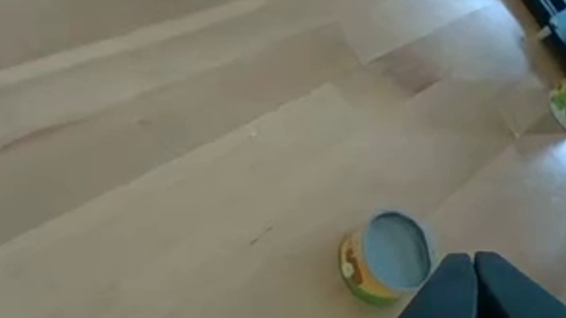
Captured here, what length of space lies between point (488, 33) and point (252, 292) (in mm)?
430

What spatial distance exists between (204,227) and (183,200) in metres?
0.022

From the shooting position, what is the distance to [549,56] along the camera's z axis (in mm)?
717

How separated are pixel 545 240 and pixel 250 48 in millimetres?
331

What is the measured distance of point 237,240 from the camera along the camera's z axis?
42.5cm

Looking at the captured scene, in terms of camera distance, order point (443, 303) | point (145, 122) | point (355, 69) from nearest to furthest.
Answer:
point (443, 303) → point (145, 122) → point (355, 69)

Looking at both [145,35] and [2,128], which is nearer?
[2,128]

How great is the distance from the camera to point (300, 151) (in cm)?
48.0

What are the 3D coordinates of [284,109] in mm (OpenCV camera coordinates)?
(4, -38, 492)

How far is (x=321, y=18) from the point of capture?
21.86 inches

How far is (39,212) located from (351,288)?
0.205 m

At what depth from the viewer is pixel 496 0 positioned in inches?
28.05

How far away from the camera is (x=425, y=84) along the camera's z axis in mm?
584

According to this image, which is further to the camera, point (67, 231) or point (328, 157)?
point (328, 157)

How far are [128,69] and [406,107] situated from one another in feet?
0.793

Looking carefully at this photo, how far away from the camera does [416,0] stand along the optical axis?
24.95 inches

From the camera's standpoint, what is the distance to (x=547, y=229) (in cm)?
57.4

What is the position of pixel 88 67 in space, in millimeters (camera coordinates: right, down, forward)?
(-122, -59, 434)

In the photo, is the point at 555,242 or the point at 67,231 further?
the point at 555,242

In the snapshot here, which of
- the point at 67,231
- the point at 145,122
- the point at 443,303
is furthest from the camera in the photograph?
the point at 145,122

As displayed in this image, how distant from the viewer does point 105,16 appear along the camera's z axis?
18.02 inches

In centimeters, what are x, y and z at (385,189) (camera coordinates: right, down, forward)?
(8.5, 2.5, 50.3)

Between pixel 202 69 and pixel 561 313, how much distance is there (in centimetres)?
42.0
